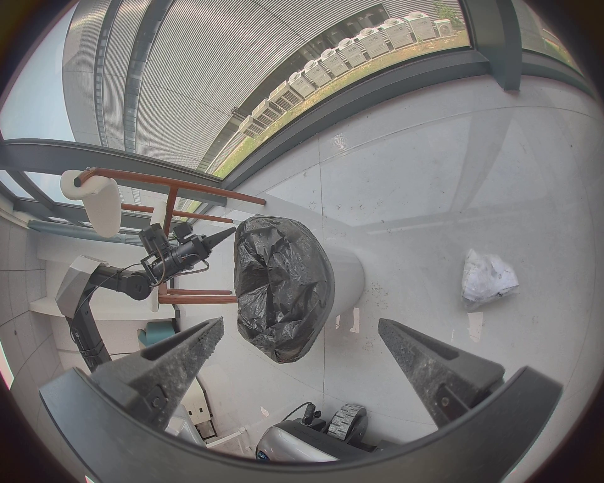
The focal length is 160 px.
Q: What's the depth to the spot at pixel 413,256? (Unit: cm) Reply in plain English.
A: I'd say 31.8 cm.
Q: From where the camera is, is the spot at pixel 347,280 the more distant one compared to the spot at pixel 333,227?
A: No
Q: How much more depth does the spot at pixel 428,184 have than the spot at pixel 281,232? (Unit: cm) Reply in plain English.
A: Just about 6.6 cm.
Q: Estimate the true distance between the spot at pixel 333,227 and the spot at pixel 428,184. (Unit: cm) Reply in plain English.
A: Roughly 26.9 cm.
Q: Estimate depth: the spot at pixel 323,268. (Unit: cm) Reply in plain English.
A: Close to 21.3 cm.
